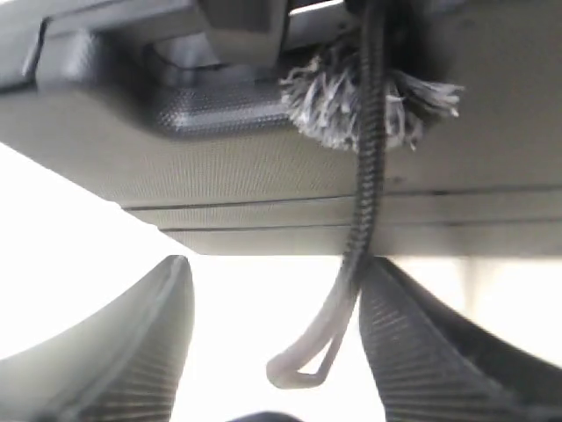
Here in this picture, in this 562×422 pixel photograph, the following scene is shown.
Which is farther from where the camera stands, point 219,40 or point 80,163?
point 80,163

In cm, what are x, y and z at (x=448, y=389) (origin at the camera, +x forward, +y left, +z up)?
(6.5, -2.5, -2.9)

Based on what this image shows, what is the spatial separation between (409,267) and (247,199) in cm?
14.1

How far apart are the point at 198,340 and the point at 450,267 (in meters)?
0.203

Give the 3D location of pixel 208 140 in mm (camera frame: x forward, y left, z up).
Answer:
(162, 27, 19)

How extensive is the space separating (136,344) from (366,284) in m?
0.058

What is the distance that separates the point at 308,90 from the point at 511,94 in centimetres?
5.9

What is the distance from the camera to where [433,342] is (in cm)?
7.4

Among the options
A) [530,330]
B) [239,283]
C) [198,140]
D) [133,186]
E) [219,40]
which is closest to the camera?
[219,40]

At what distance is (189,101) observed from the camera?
0.160 m

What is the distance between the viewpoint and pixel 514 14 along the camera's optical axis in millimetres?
100

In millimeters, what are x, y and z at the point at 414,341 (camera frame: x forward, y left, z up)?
(80, -25, -28)

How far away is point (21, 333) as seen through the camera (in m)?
0.454

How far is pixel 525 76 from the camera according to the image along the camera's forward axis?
4.67 inches

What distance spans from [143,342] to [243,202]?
14.8 cm

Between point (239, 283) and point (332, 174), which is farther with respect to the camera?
point (239, 283)

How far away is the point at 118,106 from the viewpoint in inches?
5.79

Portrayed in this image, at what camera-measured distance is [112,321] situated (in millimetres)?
79

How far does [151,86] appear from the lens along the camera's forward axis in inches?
6.17

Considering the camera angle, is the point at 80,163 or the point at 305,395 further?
the point at 305,395

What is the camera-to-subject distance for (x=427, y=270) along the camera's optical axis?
0.963ft

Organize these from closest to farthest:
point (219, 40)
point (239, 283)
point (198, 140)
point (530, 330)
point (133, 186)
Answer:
point (219, 40) → point (198, 140) → point (133, 186) → point (530, 330) → point (239, 283)

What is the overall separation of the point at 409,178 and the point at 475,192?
33mm
